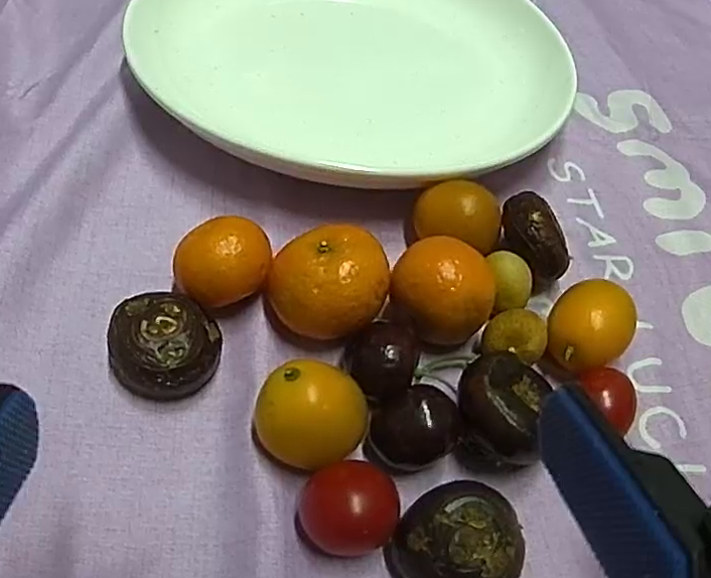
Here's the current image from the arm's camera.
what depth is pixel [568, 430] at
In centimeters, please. Pixel [568, 430] sits about 10.5 centimeters away.
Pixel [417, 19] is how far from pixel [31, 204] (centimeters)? I'd say 27.1 centimeters.
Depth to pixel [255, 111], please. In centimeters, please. Looks like 30.2 centimeters.
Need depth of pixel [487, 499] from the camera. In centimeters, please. 18.1 centimeters, roughly.
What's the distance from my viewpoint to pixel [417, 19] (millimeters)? About 380 millimeters.
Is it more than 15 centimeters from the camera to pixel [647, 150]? yes
